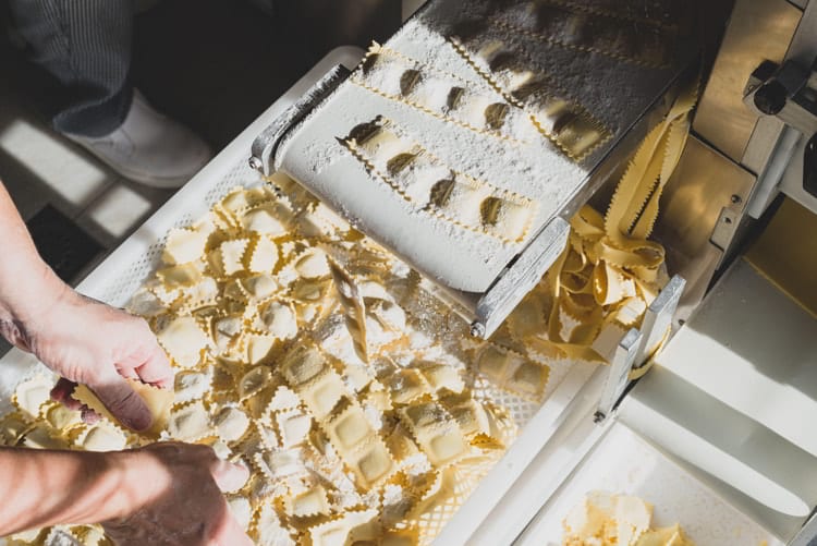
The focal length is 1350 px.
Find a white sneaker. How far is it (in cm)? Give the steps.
Location: (149, 147)
Edges: (66, 133), (208, 160)
Span in pixels = √((208 − 66)² + (160 − 133)²) = 145 px
Real span ≈ 20.9 cm
Distance = focal length × real span / span in pixels = 1350 × 20.9 / 145 = 194.6 cm
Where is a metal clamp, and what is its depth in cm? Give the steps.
Location: (639, 344)
Edges: (594, 417), (681, 277)
Span in pixels = √((681 − 594)² + (417 − 277)²) = 165 px
Real span ≈ 15.5 cm
Distance = focal length × real span / span in pixels = 1350 × 15.5 / 165 = 126.8 cm
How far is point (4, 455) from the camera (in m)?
1.195
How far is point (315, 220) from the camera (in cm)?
162.3
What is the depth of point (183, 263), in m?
1.592
